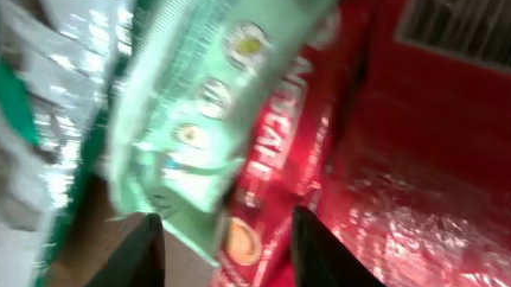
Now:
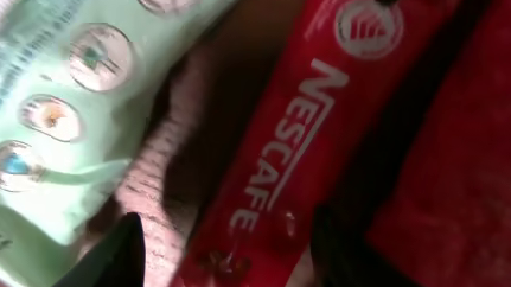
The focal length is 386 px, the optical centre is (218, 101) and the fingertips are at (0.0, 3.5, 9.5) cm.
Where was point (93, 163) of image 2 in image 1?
[218, 162]
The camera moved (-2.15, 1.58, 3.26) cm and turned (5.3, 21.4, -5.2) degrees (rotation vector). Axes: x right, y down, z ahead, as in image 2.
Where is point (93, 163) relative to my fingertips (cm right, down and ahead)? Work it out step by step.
In image 1: (218, 162)
Lens distortion: small
With the camera's turn undone = (218, 162) rotated by (-5.3, -21.4, 5.2) degrees = (57, 199)
Parallax in x = 57 - 93 = -36 px
Pixels from centre = 57 - 218 = -161 px
Depth = (focal length * move right - pixels from centre * move ahead) / parallax = (386 * (-2.15) - (-161) * 3.26) / (-36) = (-829.9 - (-524.86)) / (-36) = -305.04 / (-36) = 8.5 cm
Right of the camera = (x - centre x) * depth / focal length = (93 - 218) * 8.5 / 386 = -2.8 cm
Down from the camera = (y - centre y) * depth / focal length = (163 - 101) * 8.5 / 386 = 1.4 cm
From the fingertips = (right, down, depth) - fingertips = (-2.8, 1.4, 8.5) - (0.0, 3.5, 9.5) = (-2.8, -2.1, -1.0) cm
Between the fingers? no
